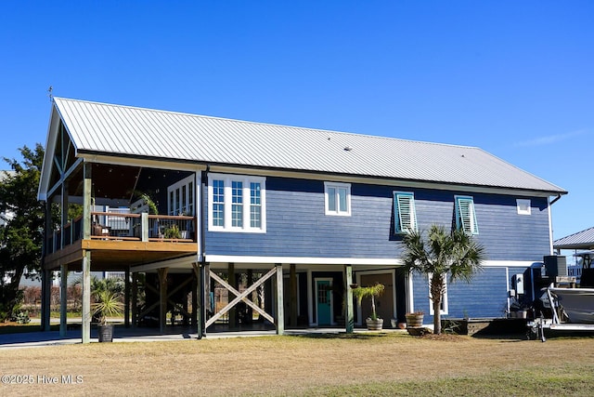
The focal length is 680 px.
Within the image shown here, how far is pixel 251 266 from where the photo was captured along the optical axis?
86.6ft

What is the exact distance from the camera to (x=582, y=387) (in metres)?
11.7

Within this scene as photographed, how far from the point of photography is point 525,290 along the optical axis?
28922mm

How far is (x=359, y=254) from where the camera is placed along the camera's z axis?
2527 centimetres

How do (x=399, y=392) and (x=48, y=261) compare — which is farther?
(x=48, y=261)

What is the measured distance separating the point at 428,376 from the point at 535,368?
2493 millimetres

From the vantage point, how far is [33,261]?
117ft

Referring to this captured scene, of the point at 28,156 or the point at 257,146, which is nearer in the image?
the point at 257,146

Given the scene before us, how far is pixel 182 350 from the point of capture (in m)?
18.9

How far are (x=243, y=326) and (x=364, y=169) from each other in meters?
8.63

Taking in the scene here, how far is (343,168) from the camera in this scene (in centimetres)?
2545

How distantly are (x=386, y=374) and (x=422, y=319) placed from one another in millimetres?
11068

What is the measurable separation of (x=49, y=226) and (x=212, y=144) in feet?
30.5

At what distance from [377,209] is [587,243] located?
1190cm

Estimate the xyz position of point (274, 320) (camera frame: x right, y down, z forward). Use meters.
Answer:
(-0.81, 4.33, 24.33)

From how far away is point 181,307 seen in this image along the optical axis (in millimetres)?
28406

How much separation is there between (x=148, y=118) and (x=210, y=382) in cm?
1458

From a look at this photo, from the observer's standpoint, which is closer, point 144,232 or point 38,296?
point 144,232

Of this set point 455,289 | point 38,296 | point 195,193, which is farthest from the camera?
point 38,296

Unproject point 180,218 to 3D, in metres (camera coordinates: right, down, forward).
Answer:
(-3.78, 0.66, 22.19)

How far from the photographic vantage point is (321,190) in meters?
24.9

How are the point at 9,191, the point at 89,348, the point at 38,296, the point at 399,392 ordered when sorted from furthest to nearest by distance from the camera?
1. the point at 38,296
2. the point at 9,191
3. the point at 89,348
4. the point at 399,392

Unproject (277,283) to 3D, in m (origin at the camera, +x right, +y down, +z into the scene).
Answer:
(-0.66, 2.93, 23.67)
